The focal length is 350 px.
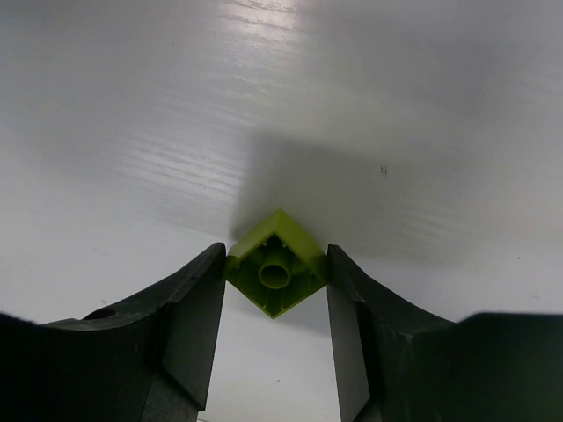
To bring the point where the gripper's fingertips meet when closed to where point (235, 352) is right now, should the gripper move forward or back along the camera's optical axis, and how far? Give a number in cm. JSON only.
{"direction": "forward", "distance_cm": 4.2}

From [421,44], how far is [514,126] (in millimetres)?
45

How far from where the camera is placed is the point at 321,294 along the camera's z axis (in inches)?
6.53

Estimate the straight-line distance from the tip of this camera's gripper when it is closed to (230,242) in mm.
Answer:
23

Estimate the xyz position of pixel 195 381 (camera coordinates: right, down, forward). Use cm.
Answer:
(-2.7, 5.0, 9.9)

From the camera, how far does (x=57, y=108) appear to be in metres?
0.14

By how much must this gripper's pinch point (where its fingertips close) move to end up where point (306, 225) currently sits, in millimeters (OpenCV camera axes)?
(13, -12, 1)

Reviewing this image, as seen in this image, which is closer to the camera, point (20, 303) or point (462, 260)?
point (462, 260)

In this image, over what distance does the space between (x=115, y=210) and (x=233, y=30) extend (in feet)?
0.31

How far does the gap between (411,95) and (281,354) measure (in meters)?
0.14

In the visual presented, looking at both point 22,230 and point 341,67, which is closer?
point 341,67

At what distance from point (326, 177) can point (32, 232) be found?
0.486 ft

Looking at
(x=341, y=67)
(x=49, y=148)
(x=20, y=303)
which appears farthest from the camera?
(x=20, y=303)

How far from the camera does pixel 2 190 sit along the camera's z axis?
0.16 metres

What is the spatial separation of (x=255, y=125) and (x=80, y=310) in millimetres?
149

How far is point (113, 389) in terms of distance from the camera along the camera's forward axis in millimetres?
58

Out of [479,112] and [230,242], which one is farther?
[230,242]

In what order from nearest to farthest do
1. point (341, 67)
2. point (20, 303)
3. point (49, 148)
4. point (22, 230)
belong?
point (341, 67)
point (49, 148)
point (22, 230)
point (20, 303)

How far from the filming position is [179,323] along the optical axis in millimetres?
84

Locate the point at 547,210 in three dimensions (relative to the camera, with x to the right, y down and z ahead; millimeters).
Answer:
(102, 1, 135)

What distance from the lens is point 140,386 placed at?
2.54 inches

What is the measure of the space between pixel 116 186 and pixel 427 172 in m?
0.13

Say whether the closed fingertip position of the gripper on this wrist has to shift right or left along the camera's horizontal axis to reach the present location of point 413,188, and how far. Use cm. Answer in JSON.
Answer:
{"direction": "right", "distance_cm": 5.5}

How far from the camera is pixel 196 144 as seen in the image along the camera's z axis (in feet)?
0.46

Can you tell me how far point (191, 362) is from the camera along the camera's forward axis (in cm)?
9.5

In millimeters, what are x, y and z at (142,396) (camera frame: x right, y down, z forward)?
(-29, 37, 67)

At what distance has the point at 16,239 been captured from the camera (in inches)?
6.81
